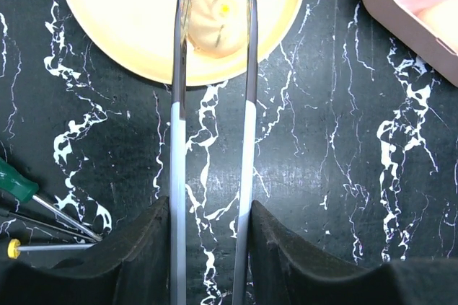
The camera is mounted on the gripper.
Input: Check: the yellow plate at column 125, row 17 lies to the left of the end effector?
Output: Yes.
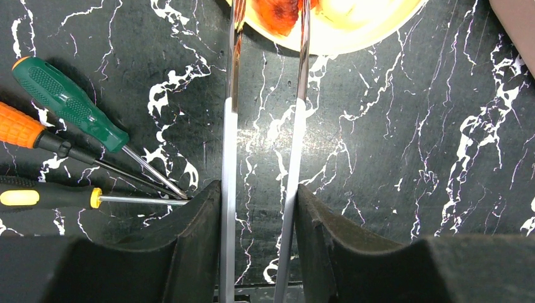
Input: Check: the plate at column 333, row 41 lies to the left of the end effector?
Output: No.
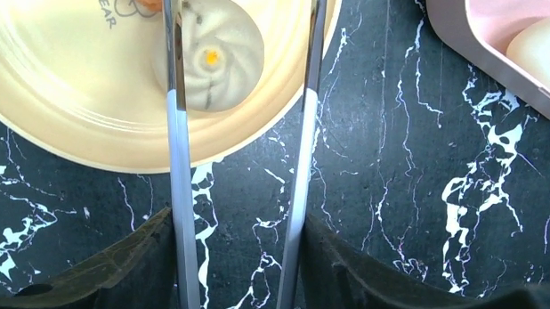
Input: Check: the pink lunch box tray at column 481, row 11 lies to the left of the end effector?
Output: No.
